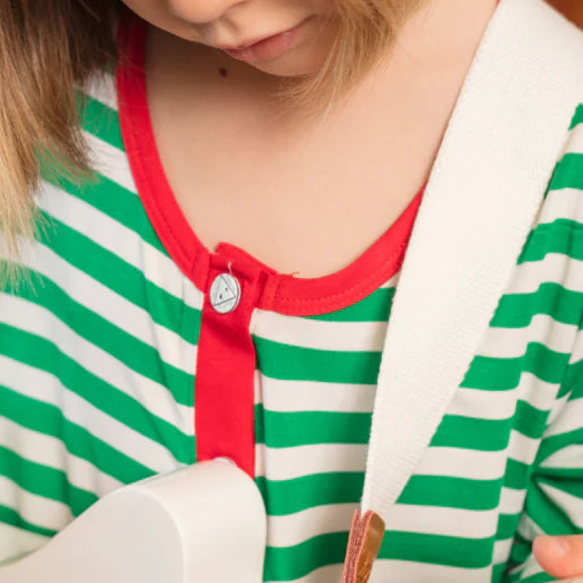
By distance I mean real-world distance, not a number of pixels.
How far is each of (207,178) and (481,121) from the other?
0.55 ft

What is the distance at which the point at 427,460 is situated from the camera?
27.7 inches

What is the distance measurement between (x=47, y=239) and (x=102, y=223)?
0.04 meters

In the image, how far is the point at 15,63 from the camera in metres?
0.74

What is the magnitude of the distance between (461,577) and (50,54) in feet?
1.28

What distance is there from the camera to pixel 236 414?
720 mm

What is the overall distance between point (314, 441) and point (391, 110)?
0.19 metres

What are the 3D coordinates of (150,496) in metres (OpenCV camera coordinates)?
(-0.08, 0.11, 0.70)

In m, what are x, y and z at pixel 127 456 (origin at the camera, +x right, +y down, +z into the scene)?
(-0.10, 0.10, 0.77)

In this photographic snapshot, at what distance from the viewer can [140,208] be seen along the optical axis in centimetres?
75

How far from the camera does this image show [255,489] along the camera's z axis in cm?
71

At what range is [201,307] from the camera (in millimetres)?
720

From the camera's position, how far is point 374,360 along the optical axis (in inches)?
27.6

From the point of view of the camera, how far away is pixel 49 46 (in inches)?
29.6

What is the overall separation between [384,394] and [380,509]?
68mm

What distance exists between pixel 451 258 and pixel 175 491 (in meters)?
0.20

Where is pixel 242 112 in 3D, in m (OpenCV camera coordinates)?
(-0.03, -0.11, 0.75)

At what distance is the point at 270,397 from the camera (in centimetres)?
71
